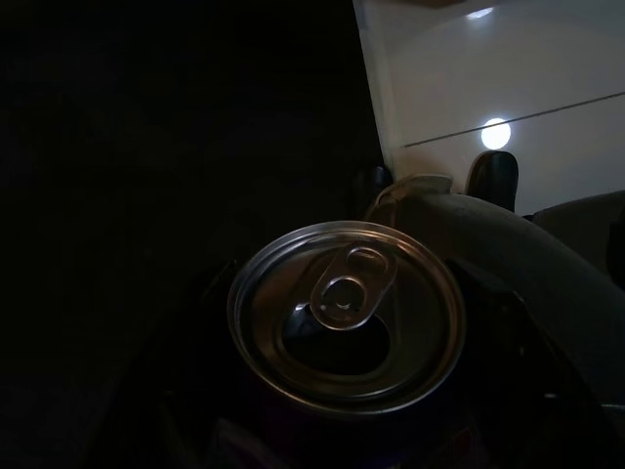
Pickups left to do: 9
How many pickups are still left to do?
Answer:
There are 9 pickups left to do.
Is the can at (348,312) more than 3.4 centimetres from where the picture was taken? Format: JSON
Answer:
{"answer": true}
What's farther from the viewpoint: point (229,309) or point (533,99)? Format: JSON
Answer:
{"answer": "point (533,99)"}
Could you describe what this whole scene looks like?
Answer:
The scene is very dark, with an opened metal drink can seen from above near the bottom center. A dark area fills the left side, while a pale, shiny floor with a bright reflected light shows at the upper right. Dark, rounded shapes and a dull greyish form lie between the can and the floor.
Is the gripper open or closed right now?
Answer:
It's too dark around the gripper to tell for sure whether it is open or closed.
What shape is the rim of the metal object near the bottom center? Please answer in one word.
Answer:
Round
Compare the depth of point (342,385) and point (523,185). Which is farther? Format: JSON
Answer:
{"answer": "point (523,185)"}
